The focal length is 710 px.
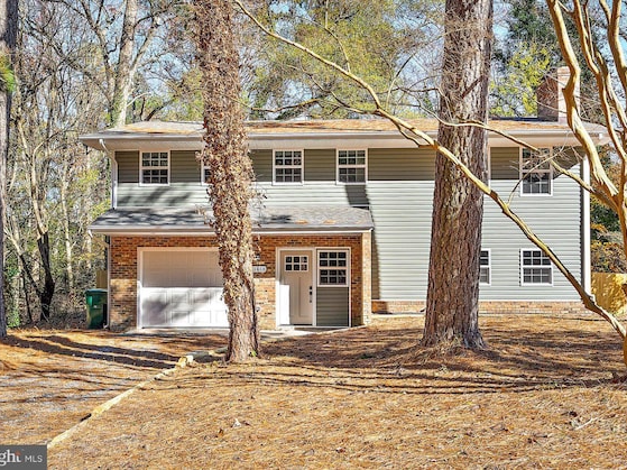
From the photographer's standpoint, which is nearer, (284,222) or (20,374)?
(20,374)

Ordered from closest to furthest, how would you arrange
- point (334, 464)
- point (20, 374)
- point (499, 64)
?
point (334, 464) < point (20, 374) < point (499, 64)

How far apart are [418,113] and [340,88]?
1032cm

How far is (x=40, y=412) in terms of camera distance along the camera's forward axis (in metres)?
8.29

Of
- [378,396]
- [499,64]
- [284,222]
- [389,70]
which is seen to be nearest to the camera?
[378,396]

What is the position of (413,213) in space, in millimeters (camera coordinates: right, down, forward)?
(2638, -563, 18773)

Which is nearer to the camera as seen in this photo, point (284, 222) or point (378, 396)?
point (378, 396)

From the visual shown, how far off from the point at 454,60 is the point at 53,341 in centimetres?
1054

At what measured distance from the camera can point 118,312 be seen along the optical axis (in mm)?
17410

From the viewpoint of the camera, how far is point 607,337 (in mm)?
12006

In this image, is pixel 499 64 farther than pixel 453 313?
Yes

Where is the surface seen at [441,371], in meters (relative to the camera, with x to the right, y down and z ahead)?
(1.54, 1.65, 8.56)

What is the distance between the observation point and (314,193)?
18.8m

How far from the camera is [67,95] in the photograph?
2560 cm

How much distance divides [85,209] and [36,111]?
4.39 metres

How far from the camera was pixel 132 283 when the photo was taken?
1750 centimetres

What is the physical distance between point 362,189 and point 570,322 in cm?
635

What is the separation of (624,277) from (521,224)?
1183 cm

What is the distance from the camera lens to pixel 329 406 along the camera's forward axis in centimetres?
730

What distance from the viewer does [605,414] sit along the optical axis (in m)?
5.99

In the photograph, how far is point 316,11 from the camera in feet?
82.0

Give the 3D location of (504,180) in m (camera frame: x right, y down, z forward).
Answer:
(5.03, -1.45, 18.69)

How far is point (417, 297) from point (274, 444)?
12.9 meters
